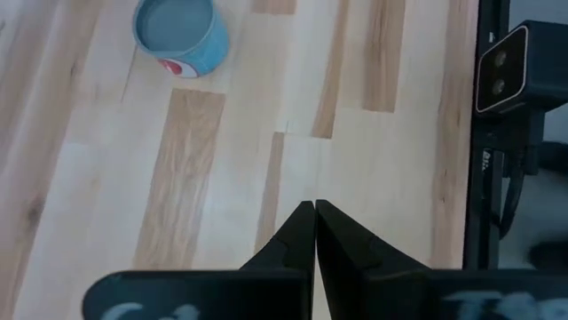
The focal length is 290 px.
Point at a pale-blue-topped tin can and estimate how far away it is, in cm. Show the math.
Location: (180, 29)
Opposite edges: (136, 38), (228, 38)
Size in the image = 228 - 136 = 92 px
Actual size ≈ 6.7 cm
Depth = focal length · actual size / size in the image = 290 · 6.7 / 92 = 21.1 cm
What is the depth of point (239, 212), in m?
0.214
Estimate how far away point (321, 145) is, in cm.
21.6
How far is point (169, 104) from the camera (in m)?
0.236
